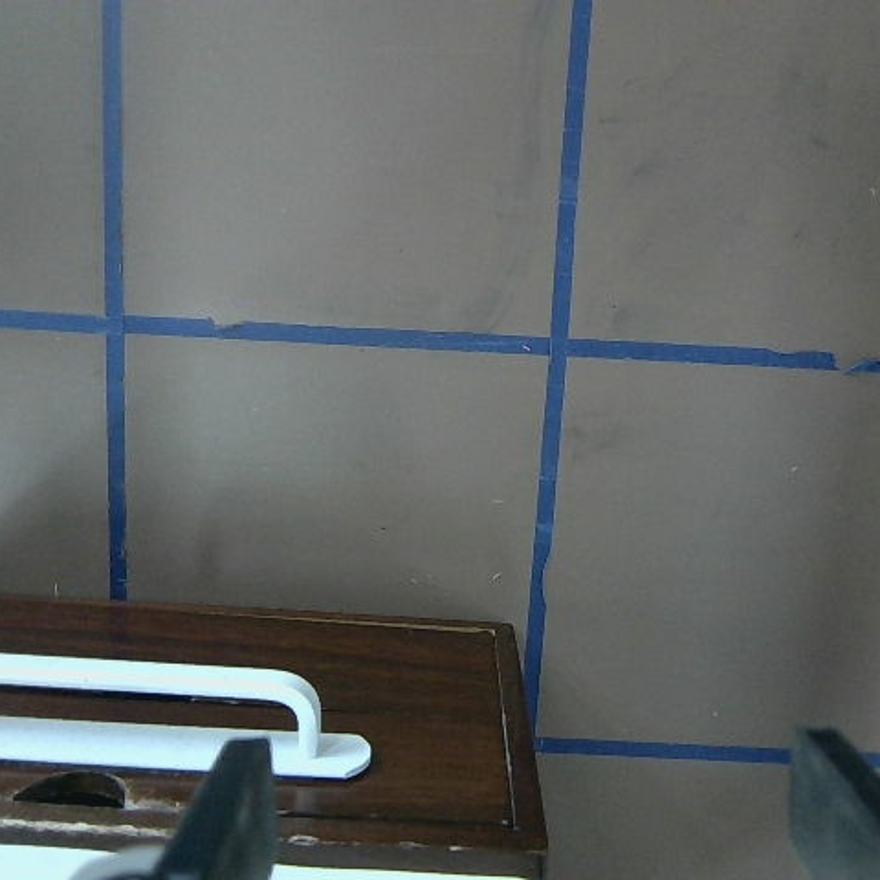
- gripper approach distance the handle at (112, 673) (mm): 166
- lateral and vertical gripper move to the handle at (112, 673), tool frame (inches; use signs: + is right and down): [-5.8, 1.9]
